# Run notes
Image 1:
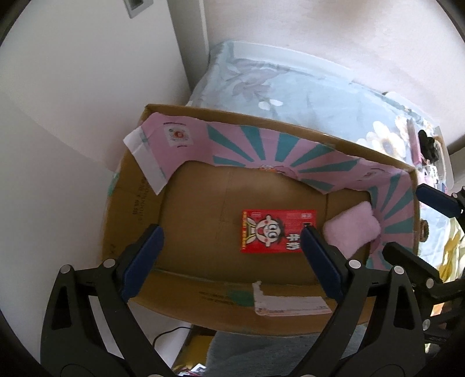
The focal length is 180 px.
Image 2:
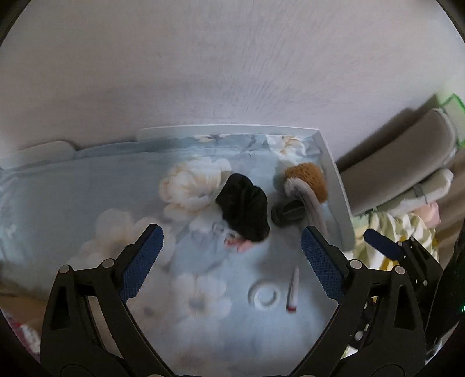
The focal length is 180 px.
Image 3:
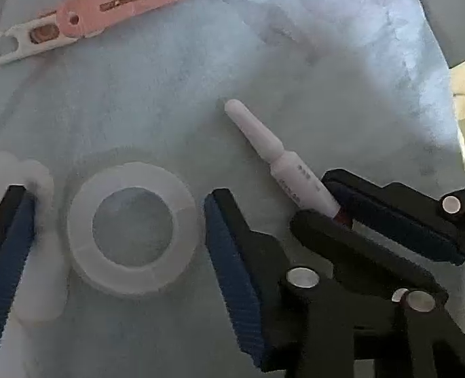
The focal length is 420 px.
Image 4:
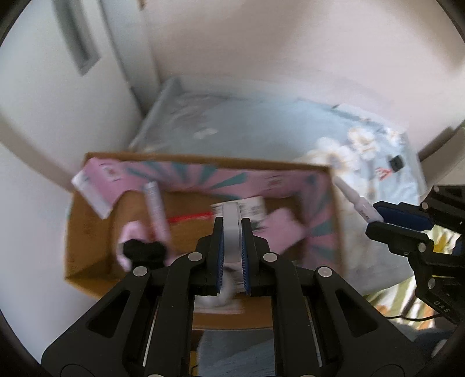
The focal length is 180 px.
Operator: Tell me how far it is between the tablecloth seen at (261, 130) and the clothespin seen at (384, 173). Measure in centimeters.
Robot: approx. 36 centimeters
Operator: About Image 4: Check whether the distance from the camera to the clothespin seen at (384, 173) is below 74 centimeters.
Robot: yes
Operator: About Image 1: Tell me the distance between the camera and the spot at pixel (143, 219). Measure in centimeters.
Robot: approx. 21 centimeters
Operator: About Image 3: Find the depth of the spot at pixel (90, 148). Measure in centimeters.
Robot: approx. 14 centimeters
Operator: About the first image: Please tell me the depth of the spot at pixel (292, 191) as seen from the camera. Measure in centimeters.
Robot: approx. 24 centimeters
